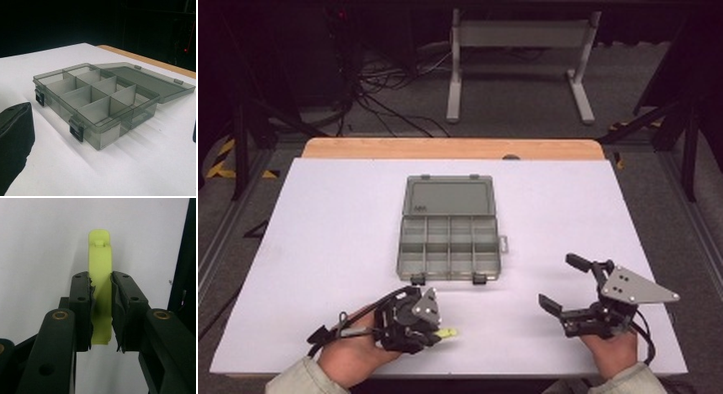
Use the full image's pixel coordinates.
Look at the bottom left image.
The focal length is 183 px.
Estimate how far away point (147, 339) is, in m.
0.08
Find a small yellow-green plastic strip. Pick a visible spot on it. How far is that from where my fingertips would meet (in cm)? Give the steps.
Where the fingertips would meet: pixel (95, 286), depth ≈ 10.8 cm
Small yellow-green plastic strip: pixel (100, 278), depth ≈ 9.5 cm
Ahead = object depth − fingertip depth = 9.5 − 10.8 = -1.3 cm
Right of the fingertips ≈ 0.2 cm
Down from the fingertips ≈ -0.4 cm
Distance = √(ahead² + right² + down²) = √((-1.3)² + 0.2² + (-0.4)²) = 1.4 cm
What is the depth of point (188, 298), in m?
0.17
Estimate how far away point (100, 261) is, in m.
0.10
